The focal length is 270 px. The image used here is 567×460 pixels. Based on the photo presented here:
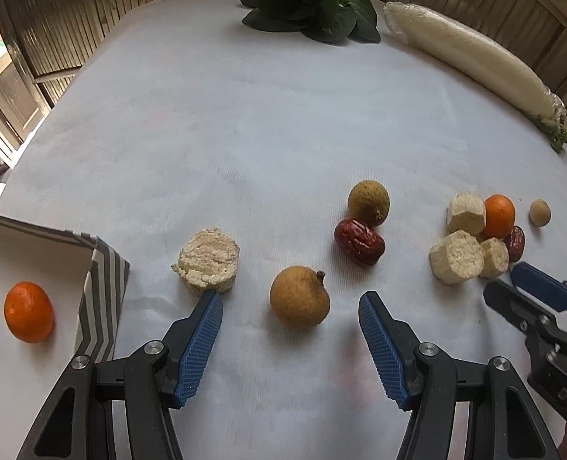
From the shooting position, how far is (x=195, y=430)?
0.097m

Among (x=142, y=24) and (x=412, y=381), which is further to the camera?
(x=142, y=24)

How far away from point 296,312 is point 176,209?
8.7 cm

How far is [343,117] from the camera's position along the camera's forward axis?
18.2 centimetres

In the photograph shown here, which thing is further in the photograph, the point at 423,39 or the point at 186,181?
the point at 423,39

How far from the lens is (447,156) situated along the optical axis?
0.180m

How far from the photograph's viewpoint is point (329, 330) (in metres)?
0.124

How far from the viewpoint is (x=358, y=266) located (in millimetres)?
136

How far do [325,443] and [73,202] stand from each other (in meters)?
0.204

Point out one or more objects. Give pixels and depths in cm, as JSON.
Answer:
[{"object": "wrapped white radish", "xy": [472, 58], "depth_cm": 21.9}, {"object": "pale chunk", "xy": [206, 259], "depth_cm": 11.7}, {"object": "striped box", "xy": [104, 278], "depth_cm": 9.9}, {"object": "red date", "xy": [359, 243], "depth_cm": 12.6}, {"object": "brown longan", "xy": [300, 296], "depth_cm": 10.5}]

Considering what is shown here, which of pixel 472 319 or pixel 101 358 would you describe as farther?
pixel 472 319

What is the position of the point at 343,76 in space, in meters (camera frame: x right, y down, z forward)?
(0.052, -0.135, 0.205)

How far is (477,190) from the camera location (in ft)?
0.559

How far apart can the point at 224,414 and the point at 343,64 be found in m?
0.280

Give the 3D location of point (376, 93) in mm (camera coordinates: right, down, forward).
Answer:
(79, -118, 200)

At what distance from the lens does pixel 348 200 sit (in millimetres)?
143

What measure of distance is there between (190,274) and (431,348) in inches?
3.90

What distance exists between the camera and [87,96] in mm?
179
